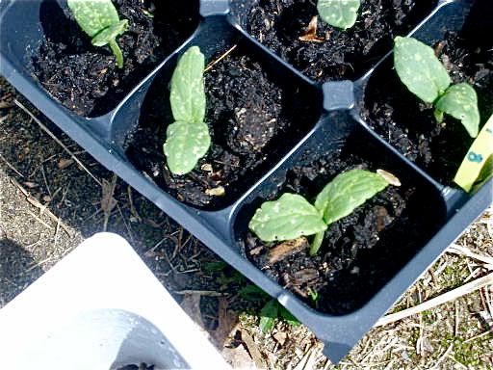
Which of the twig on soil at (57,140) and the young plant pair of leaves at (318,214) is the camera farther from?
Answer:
Depth comparison of the twig on soil at (57,140) and the young plant pair of leaves at (318,214): the farther is the twig on soil.
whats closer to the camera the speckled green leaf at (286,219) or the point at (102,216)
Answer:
Measured from the camera, the closer of the speckled green leaf at (286,219) and the point at (102,216) is the speckled green leaf at (286,219).
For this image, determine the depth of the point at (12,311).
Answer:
The distance from the camera to the point at (12,311) is 13.6 inches.
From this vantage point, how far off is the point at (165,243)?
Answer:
The range from the camera to the point at (165,243) is 17.7 inches.
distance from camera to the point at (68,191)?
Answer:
The distance between the lens and the point at (68,191) is 18.0 inches.
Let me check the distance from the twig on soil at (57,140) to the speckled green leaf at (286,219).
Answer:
In the real scene, the twig on soil at (57,140) and the speckled green leaf at (286,219) are separated by 5.5 inches, point to point.
